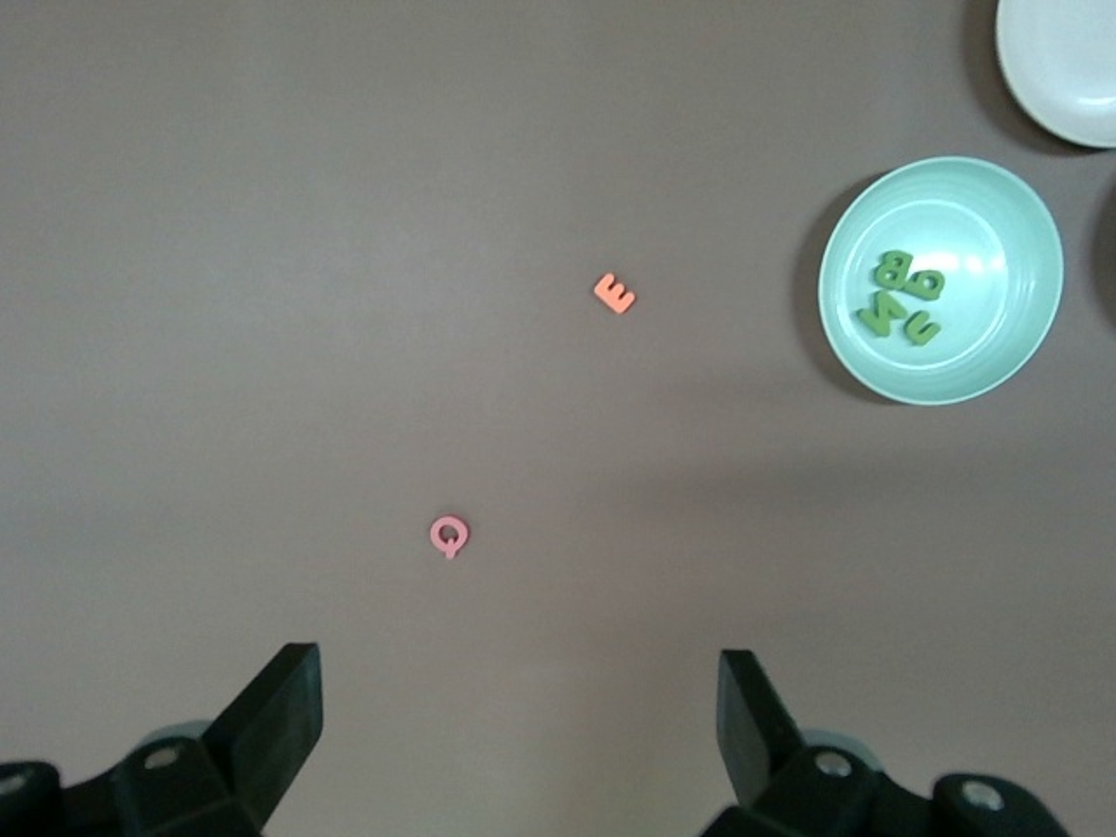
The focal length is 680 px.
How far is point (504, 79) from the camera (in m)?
0.55
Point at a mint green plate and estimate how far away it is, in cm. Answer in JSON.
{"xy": [966, 222], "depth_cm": 55.9}
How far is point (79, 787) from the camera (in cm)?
10.5
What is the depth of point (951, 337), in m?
0.57
